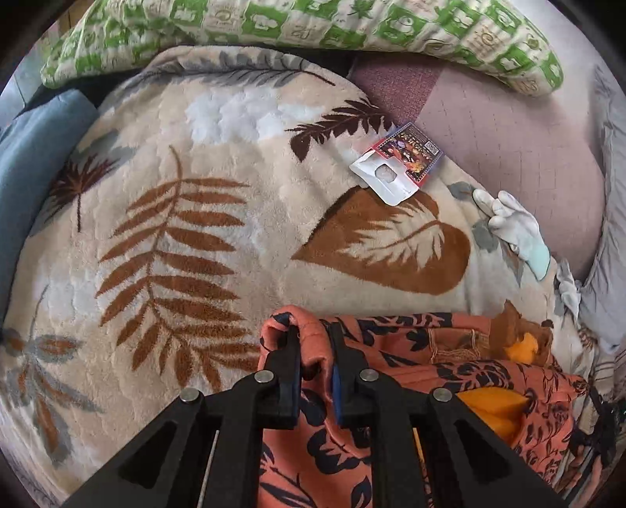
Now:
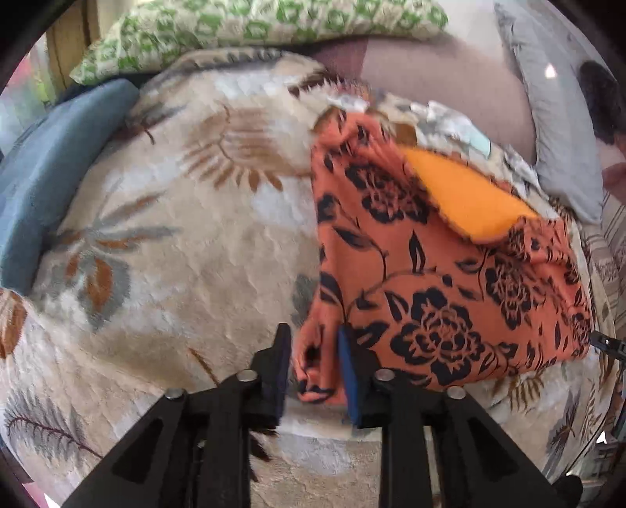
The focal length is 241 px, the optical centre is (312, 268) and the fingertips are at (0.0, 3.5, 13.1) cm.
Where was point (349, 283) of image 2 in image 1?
out of view
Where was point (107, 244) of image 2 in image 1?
[43, 383]
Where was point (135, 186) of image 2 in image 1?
[57, 309]
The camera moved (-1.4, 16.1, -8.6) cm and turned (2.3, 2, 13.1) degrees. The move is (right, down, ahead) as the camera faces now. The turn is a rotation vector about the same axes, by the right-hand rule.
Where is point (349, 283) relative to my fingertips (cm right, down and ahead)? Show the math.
Same point in image 1: out of view, so can't triangulate
Depth by eye: about 14.8 cm
Right of the camera = (x - centre x) * depth / focal length = (349 - 312) * 14.8 / 241 = 2.3 cm
Down from the camera = (y - centre y) * depth / focal length = (283 - 268) * 14.8 / 241 = 0.9 cm
Offset = (right, down, depth) - fingertips = (2.3, 0.9, 14.8) - (0.0, 3.5, 13.1) = (2.3, -2.6, 1.7) cm
Between the fingers? no
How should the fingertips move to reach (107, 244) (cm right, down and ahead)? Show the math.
Same point in image 1: (43, 383)
Lens distortion: too large to triangulate
Depth by eye: about 15.0 cm
Right of the camera: about -17.5 cm
Down from the camera: about -2.1 cm
Offset = (right, down, depth) - fingertips = (-17.5, -2.1, 15.0) - (0.0, 3.5, 13.1) = (-17.5, -5.6, 1.9) cm
Between the fingers? no
